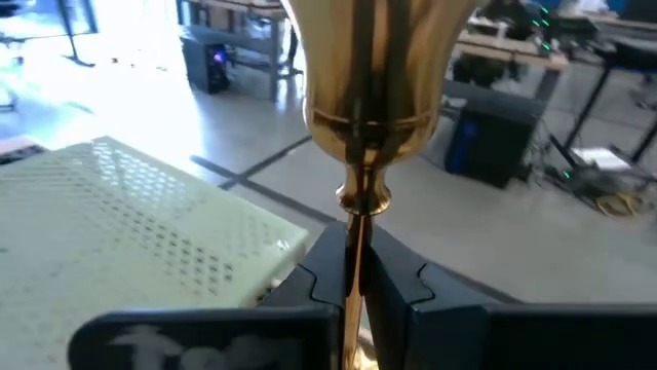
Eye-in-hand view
Prompt: What depth would a depth sensor at the camera report for the spot at pixel x=524, y=199? I need it in m.
Response: 2.24 m.

Prompt: The spot at pixel x=68, y=198 vs the spot at pixel x=87, y=88: is the first one nearer the camera?
Response: Yes.

Prompt: Estimate the real-world distance between the spot at pixel x=21, y=287 and the spot at pixel x=128, y=98. I need it in m.
Response: 3.43 m.

